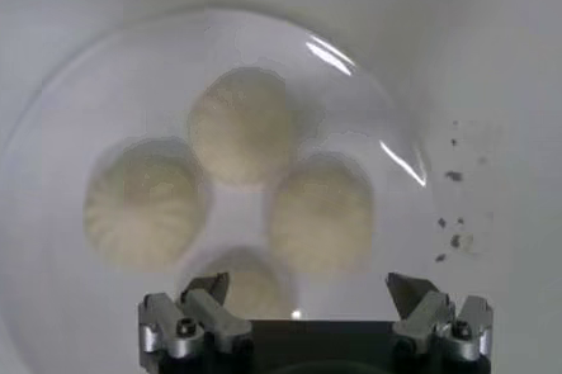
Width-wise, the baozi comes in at 8 cm.
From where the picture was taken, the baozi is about 31 cm away.
